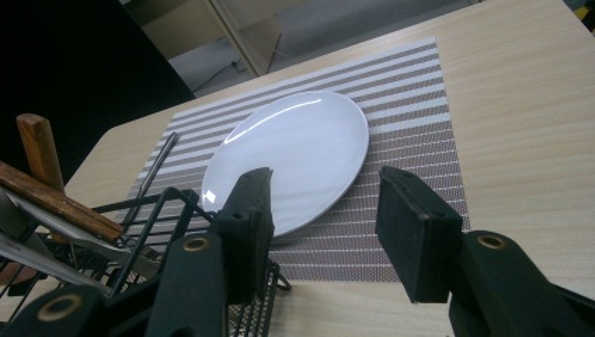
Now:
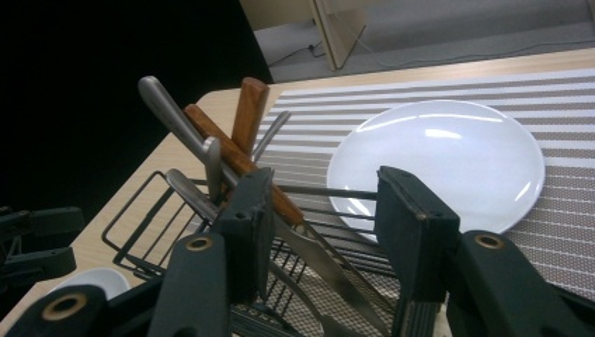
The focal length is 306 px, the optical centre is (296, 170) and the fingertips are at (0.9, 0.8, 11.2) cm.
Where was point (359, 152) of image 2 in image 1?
[231, 158]
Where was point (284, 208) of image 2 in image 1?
[99, 228]
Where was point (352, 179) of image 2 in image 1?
[222, 185]
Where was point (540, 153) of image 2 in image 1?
[367, 124]
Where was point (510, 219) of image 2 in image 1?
[340, 189]
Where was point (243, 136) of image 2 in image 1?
[40, 170]
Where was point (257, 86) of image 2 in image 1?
[29, 120]
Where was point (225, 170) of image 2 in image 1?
[25, 206]
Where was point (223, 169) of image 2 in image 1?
[22, 205]
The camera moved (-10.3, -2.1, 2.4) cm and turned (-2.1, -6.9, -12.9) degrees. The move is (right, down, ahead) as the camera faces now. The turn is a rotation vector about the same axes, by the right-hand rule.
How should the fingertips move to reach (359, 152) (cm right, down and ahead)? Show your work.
Match in image 1: (231, 158)
Lens distortion: small
With the camera's turn undone = (231, 158) rotated by (2.1, 6.9, 12.9) degrees = (274, 137)
Parallax in x = 274 - 359 = -85 px
Pixels from centre = 274 - 296 = -22 px
Depth = (focal length * move right - pixels from centre * move ahead) / parallax = (306 * (-10.3) - (-22) * 2.4) / (-85) = (-3151.8 - (-52.8)) / (-85) = -3099 / (-85) = 36.5 cm
Right of the camera = (x - centre x) * depth / focal length = (359 - 296) * 36.5 / 306 = 7.5 cm
Down from the camera = (y - centre y) * depth / focal length = (152 - 170) * 36.5 / 306 = -2.1 cm
From the fingertips = (right, down, depth) - fingertips = (7.5, -2.1, 36.5) - (0.9, 0.8, 11.2) = (6.6, -2.9, 25.3) cm
Between the fingers? no
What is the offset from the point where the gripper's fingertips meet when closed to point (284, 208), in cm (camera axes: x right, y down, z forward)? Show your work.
Match in image 1: (99, 228)
Lens distortion: small
With the camera's turn undone = (99, 228) rotated by (2.1, 6.9, 12.9) degrees = (142, 175)
Parallax in x = 142 - 284 = -142 px
Pixels from centre = 142 - 296 = -154 px
Depth = (focal length * move right - pixels from centre * move ahead) / parallax = (306 * (-10.3) - (-154) * 2.4) / (-142) = (-3151.8 - (-369.6)) / (-142) = -2782.2 / (-142) = 19.6 cm
Right of the camera = (x - centre x) * depth / focal length = (284 - 296) * 19.6 / 306 = -0.8 cm
Down from the camera = (y - centre y) * depth / focal length = (208 - 170) * 19.6 / 306 = 2.4 cm
From the fingertips = (right, down, depth) - fingertips = (-0.8, 2.4, 19.6) - (0.9, 0.8, 11.2) = (-1.7, 1.6, 8.4) cm
Between the fingers? no
